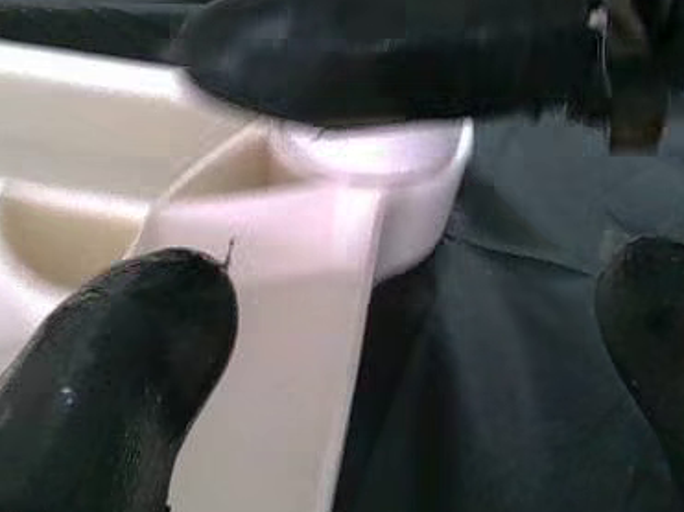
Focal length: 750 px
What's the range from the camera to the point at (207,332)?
9.2 cm
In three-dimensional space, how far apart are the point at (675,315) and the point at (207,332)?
5.3 cm
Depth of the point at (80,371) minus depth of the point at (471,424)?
-14.8 cm
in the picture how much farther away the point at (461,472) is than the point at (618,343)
11.2 cm
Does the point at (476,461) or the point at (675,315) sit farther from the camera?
The point at (476,461)
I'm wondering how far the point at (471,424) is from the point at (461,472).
1.5 cm
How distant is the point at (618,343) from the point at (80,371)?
6.3 cm
